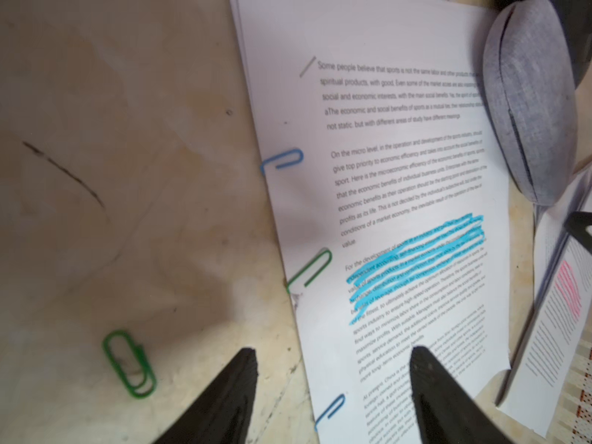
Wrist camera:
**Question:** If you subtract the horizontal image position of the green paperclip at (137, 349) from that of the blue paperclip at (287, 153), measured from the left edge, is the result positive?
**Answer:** Yes.

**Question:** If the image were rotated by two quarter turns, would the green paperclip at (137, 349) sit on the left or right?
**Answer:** Right.

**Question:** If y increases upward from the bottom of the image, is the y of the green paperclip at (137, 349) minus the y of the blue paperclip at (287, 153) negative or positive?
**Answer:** Negative.

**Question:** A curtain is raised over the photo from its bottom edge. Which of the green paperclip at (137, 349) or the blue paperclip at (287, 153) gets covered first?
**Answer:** The green paperclip.

